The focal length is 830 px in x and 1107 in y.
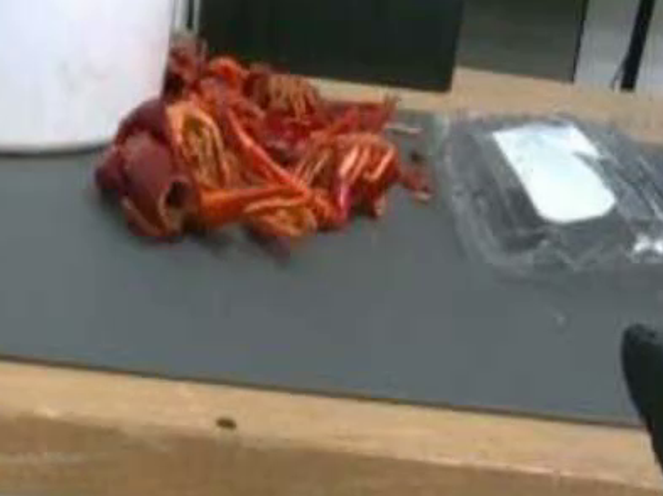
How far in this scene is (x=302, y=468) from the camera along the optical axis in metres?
0.23

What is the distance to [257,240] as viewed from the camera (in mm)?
353

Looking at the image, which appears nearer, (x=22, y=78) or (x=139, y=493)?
(x=139, y=493)

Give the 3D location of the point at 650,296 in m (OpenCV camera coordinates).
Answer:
(0.136, 0.016, 0.379)

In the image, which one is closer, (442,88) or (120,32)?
(120,32)

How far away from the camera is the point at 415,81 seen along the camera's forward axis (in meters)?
0.75

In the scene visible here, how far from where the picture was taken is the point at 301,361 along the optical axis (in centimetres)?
26.9

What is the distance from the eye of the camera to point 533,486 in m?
0.24

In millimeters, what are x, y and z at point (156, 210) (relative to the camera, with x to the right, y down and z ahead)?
(-72, -12, 328)

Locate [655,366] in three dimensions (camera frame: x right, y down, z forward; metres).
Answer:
(0.045, 0.013, 0.122)

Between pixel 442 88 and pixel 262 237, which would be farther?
pixel 442 88

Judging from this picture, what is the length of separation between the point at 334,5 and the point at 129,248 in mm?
430

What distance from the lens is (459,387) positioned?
0.27 metres

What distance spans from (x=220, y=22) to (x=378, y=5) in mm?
136

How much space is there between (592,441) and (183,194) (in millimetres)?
169

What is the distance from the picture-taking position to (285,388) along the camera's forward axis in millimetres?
252

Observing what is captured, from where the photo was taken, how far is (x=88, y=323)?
264mm

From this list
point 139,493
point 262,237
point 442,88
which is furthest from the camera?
point 442,88

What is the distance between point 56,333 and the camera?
9.96 inches

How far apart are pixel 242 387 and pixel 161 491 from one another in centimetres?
3.7

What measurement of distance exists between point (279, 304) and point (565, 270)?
0.479 ft

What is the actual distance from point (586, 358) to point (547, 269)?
71mm

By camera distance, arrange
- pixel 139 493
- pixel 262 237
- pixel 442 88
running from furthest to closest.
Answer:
pixel 442 88 → pixel 262 237 → pixel 139 493
